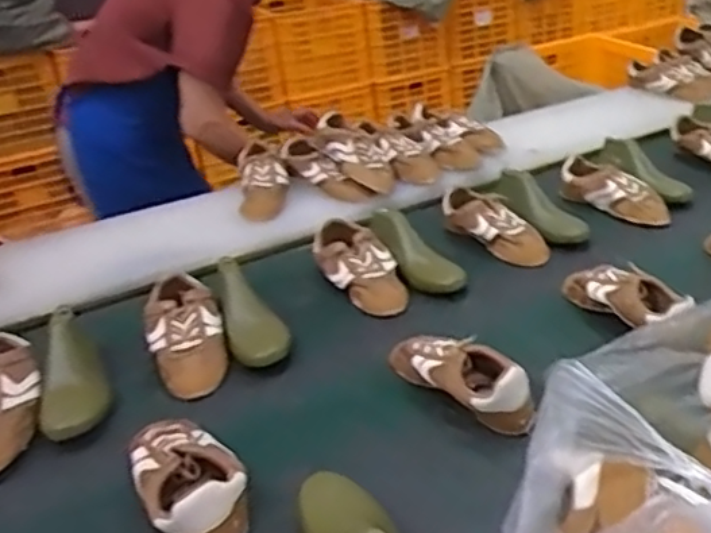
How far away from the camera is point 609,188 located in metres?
1.34

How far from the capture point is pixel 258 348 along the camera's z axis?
1.04 meters

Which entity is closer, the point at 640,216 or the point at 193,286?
the point at 193,286

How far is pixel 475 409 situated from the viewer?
0.89 m

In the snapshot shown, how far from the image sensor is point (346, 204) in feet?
4.56

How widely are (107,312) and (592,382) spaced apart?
2.693 ft

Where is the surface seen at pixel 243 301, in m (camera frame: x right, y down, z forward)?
(-0.145, 0.046, 1.096)

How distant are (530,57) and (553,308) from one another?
1419 mm

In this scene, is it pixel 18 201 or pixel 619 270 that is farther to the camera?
pixel 18 201

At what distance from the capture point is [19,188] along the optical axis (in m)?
2.68

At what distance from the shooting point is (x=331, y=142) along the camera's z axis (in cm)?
144.1

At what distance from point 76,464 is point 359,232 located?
508 millimetres

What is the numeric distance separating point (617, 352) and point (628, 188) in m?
0.82

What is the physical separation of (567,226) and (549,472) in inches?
33.23

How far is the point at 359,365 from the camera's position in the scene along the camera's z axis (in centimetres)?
103.6

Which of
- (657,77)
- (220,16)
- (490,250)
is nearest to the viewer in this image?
(490,250)

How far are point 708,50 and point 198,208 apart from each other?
4.214 ft

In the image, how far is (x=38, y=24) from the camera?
8.491ft

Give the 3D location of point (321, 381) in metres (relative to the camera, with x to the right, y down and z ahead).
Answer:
(-0.038, 0.146, 1.023)

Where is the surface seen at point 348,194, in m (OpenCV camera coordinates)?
(-0.008, -0.128, 1.396)

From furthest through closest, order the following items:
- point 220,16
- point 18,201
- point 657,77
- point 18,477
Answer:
point 18,201, point 657,77, point 220,16, point 18,477

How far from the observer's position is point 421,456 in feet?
3.01

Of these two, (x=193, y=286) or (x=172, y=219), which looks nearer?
(x=193, y=286)
